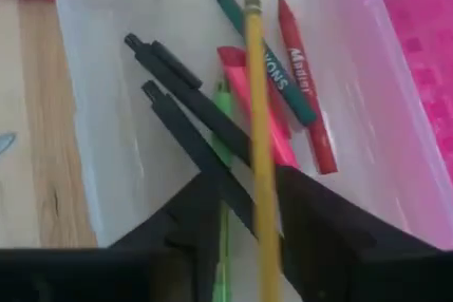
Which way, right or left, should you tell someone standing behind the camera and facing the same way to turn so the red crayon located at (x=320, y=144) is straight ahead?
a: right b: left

a

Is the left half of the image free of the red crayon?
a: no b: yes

b

